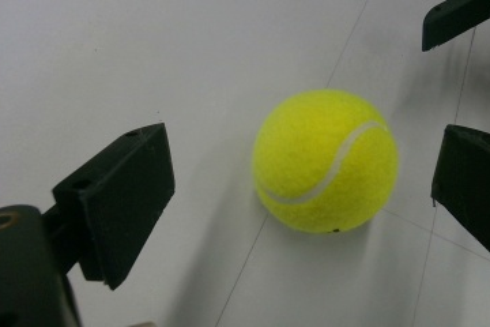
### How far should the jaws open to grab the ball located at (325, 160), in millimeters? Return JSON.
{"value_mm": 61}

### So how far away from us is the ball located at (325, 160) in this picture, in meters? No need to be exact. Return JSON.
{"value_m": 0.11}

